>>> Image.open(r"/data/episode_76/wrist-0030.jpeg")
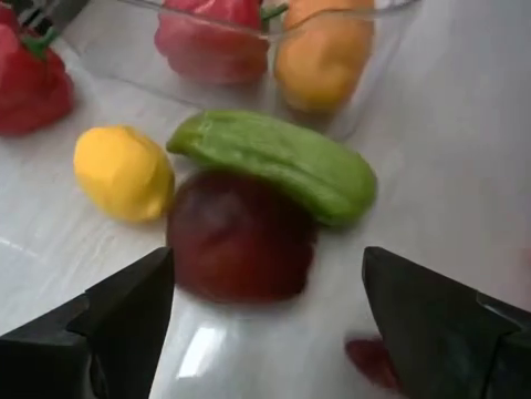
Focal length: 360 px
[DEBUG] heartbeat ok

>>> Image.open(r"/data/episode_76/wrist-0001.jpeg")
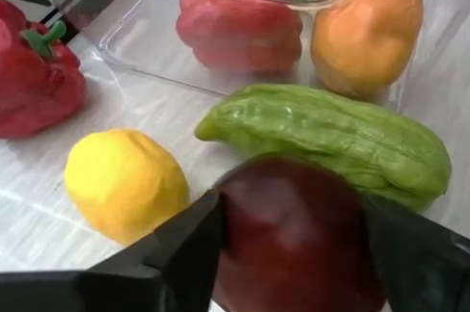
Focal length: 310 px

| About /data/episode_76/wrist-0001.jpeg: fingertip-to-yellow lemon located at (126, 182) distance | 6.8 cm. |
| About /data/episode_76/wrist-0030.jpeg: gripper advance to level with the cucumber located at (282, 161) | 9.3 cm. |
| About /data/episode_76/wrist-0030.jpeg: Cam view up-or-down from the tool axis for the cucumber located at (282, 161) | Up. |
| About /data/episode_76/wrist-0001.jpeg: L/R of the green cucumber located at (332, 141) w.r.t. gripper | Right. |
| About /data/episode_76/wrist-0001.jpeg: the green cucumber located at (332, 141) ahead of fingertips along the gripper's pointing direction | 2.3 cm. |
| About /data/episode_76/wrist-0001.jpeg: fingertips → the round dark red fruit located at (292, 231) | 2.0 cm. |
